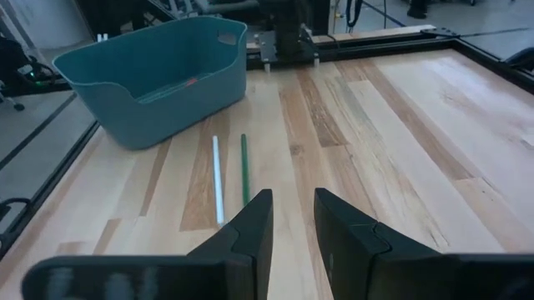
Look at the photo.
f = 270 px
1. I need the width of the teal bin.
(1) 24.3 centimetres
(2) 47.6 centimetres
1
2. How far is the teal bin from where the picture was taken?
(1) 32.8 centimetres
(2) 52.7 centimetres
2
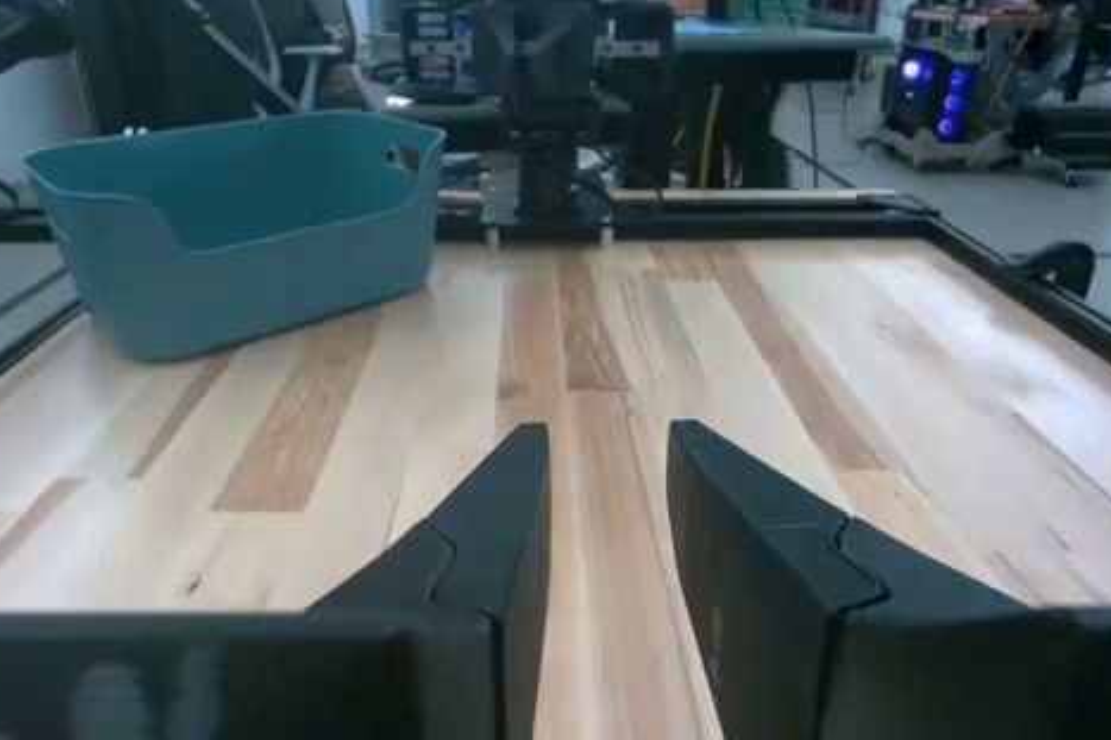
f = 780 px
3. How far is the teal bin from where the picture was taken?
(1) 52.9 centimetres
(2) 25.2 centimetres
1
